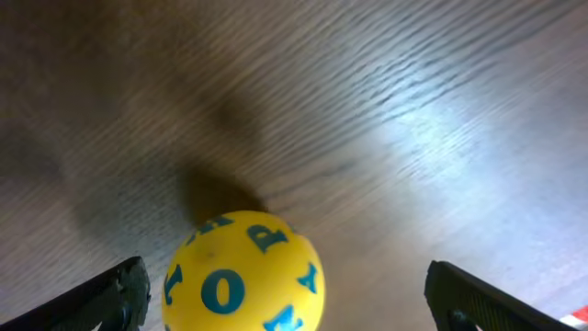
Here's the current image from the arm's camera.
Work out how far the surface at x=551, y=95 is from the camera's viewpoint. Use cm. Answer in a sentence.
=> Seen from the camera, the surface at x=551, y=95 lies at a depth of 15.2 cm.
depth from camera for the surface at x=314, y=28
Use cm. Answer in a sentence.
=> In camera coordinates, the surface at x=314, y=28 has a depth of 10.7 cm.
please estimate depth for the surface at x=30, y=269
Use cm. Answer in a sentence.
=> From the lens, the surface at x=30, y=269 is about 13.4 cm away.
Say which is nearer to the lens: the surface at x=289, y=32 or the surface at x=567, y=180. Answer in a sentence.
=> Of the surface at x=289, y=32 and the surface at x=567, y=180, nearest the camera position is the surface at x=289, y=32.
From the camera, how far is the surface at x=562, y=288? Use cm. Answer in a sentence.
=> The estimated depth of the surface at x=562, y=288 from the camera is 29.6 cm.
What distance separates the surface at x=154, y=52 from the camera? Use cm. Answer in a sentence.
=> The surface at x=154, y=52 has a depth from the camera of 9.9 cm.
